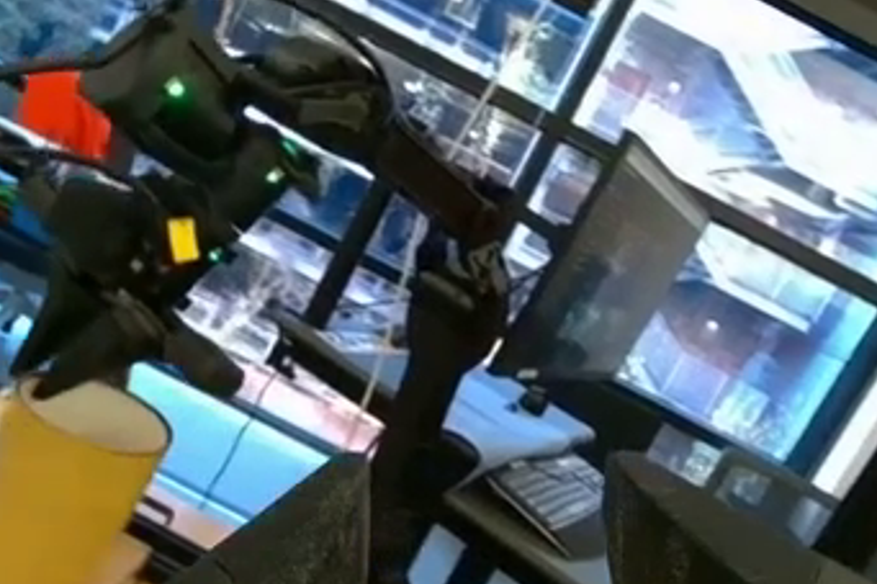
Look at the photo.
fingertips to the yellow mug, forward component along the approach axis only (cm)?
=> The yellow mug lies ahead of the gripper tips, along the gripper axis, by 32.0 centimeters.
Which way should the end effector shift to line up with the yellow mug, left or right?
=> To center on the yellow mug, the arm must translate left.
